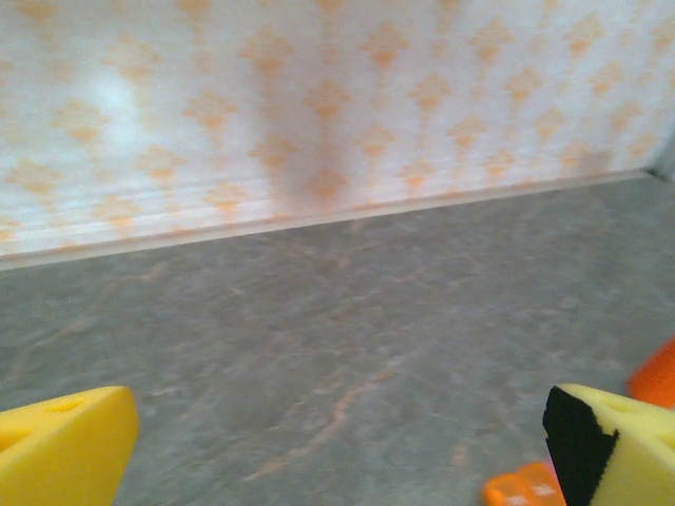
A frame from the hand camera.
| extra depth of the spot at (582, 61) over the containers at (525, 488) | 0.256 meters |
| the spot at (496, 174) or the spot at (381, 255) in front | the spot at (381, 255) |
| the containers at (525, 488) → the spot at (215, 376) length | 0.292 meters |
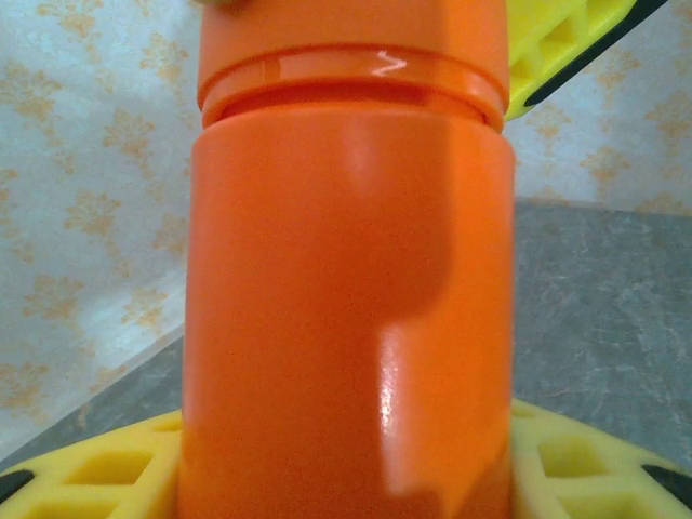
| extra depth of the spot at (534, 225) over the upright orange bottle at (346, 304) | 0.484 meters |
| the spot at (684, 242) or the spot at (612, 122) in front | the spot at (684, 242) |
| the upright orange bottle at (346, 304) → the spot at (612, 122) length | 0.623 meters |
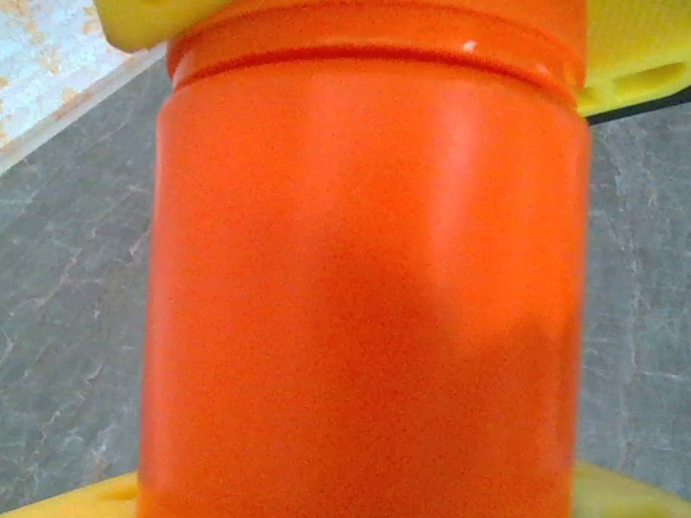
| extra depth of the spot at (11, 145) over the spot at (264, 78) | 0.416 meters |
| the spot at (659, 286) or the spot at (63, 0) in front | the spot at (659, 286) |
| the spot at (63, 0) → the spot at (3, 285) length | 0.258 meters |
